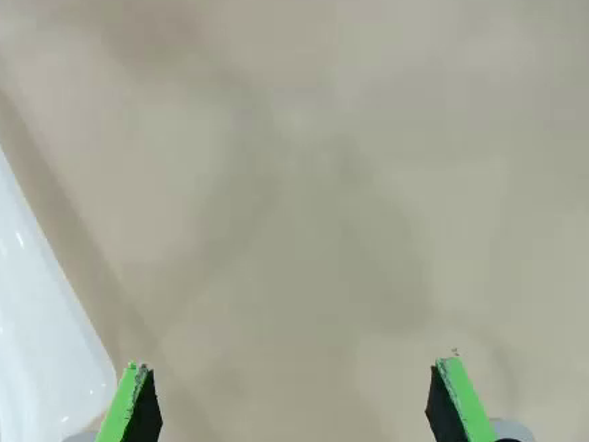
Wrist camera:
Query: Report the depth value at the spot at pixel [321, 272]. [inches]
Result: 9.6 in
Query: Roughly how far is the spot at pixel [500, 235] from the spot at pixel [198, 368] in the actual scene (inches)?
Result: 6.7 in
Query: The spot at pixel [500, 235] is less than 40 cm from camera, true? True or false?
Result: true
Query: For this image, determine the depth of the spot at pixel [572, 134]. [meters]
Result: 0.240 m
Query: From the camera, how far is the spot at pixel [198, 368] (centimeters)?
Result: 24.3 cm
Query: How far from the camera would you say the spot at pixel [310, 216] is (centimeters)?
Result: 24.9 cm
